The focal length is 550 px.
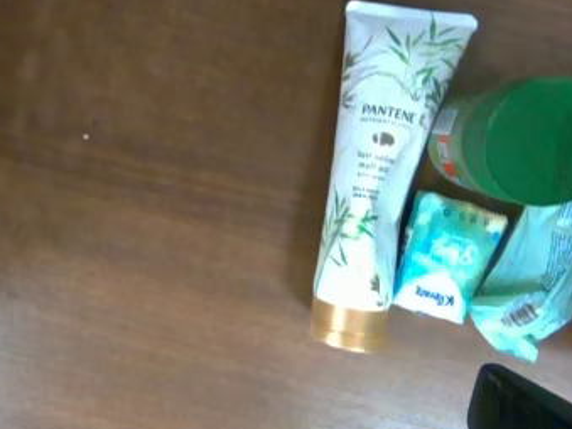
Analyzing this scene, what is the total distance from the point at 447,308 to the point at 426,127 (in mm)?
116

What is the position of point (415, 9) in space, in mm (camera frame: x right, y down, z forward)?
(78, -125, 346)

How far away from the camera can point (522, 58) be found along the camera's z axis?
1.220ft

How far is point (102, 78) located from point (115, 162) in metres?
0.06

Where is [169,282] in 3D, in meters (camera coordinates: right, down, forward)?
(-0.081, 0.047, 0.374)

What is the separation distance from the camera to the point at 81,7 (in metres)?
0.34

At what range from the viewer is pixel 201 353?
1.263 ft

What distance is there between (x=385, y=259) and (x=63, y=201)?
0.21 m

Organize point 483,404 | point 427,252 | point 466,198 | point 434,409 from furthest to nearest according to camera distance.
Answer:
point 434,409 > point 466,198 > point 427,252 > point 483,404

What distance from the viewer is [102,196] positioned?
35.9 centimetres

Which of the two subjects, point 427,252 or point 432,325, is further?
point 432,325

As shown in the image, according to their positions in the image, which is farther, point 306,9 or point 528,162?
point 306,9

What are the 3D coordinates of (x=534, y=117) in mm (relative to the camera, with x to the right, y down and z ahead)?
(122, -49, 293)

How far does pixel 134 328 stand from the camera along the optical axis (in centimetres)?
37.7

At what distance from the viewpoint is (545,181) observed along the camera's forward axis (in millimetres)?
300

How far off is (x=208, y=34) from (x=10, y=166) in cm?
16.0

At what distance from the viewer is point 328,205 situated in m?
0.35

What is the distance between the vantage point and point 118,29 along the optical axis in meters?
0.34

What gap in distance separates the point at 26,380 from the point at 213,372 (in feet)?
0.45

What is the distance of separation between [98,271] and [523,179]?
26.5 centimetres

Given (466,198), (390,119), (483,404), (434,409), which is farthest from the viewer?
(434,409)

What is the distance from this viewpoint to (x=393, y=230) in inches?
13.62
